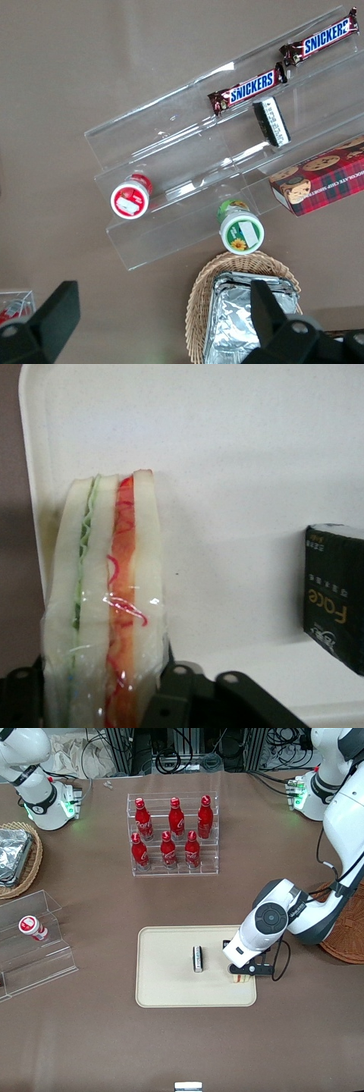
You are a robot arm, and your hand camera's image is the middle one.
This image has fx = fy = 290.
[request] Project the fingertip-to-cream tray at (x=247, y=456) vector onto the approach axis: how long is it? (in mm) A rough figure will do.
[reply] ~31 millimeters
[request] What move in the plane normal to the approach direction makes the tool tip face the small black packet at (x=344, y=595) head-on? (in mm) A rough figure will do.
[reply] 116 millimeters right and 29 millimeters up
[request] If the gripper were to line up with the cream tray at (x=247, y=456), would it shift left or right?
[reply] Right
